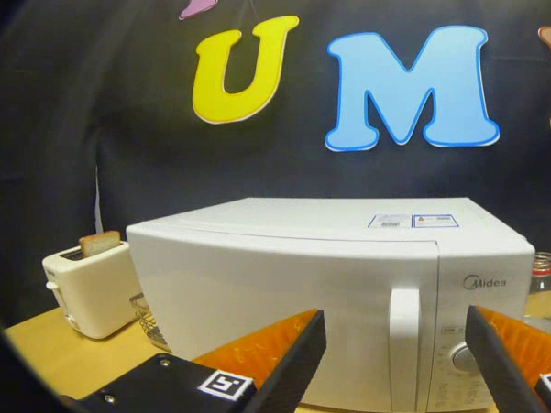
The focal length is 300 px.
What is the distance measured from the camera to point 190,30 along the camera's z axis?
77.7cm

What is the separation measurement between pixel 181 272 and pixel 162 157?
64.7 cm

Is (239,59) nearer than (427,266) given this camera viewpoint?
No

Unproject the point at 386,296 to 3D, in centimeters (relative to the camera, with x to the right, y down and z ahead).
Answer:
(6.7, 6.8, 17.7)

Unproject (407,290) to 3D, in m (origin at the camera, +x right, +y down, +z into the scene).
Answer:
(0.079, 0.063, 0.169)

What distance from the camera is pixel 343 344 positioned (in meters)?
0.20

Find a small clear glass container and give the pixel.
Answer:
(147, 320)

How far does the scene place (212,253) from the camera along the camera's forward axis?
22.8 cm

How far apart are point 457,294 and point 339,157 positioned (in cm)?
47.1

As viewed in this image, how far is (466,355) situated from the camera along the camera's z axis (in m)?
0.16

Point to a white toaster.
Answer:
(91,293)

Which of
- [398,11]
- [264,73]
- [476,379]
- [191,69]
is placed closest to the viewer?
[476,379]

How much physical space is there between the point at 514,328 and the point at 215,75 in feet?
2.71

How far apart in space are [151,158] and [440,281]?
84.7 cm

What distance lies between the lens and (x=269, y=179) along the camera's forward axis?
2.214ft

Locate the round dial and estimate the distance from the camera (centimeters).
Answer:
[462, 356], 16.0 centimeters

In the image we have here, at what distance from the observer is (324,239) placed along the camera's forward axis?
202 millimetres

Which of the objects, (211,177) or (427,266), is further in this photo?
(211,177)

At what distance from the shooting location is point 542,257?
155mm

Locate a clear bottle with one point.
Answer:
[544,296]

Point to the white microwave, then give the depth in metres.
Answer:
(332, 293), 0.192 metres

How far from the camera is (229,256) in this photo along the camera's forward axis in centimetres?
22.1
